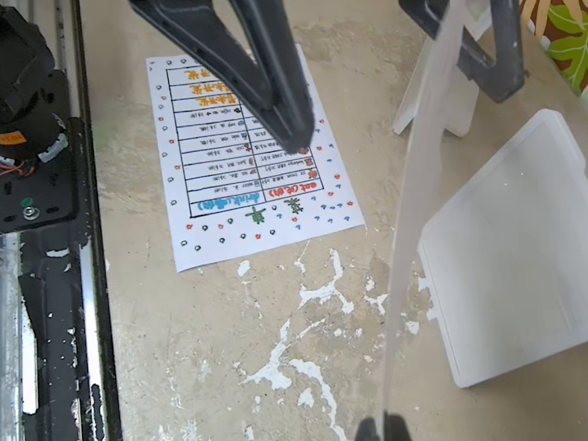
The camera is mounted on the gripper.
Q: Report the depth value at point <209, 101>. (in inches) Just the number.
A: 22.4
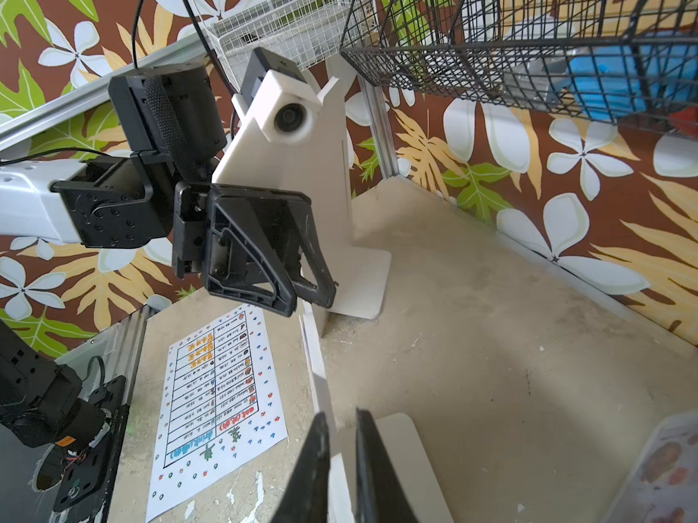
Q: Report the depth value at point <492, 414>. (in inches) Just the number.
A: 13.3
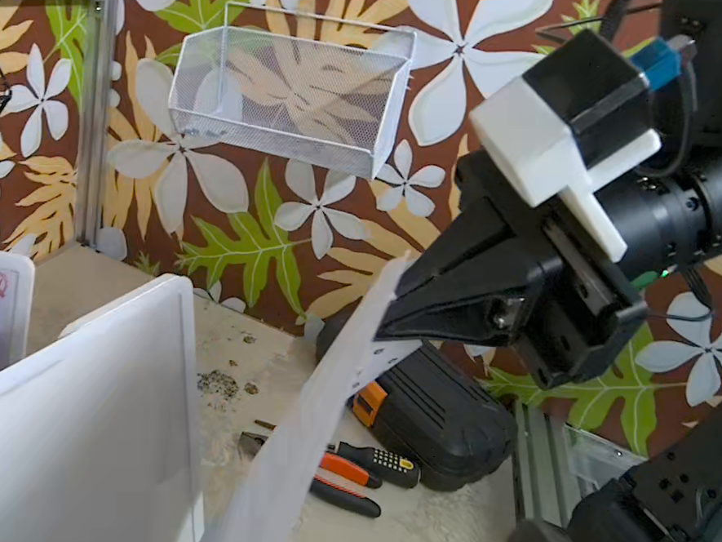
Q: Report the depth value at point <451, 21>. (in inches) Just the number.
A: 26.8
